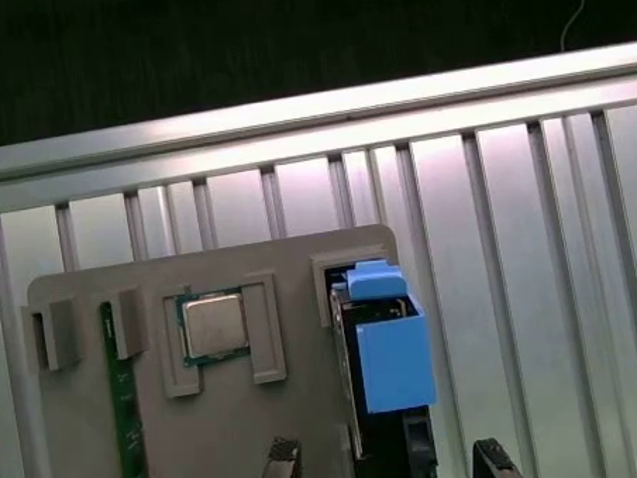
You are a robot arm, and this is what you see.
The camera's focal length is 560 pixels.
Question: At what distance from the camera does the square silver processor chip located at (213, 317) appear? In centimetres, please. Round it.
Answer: around 30 cm

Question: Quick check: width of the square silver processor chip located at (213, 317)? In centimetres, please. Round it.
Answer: around 3 cm

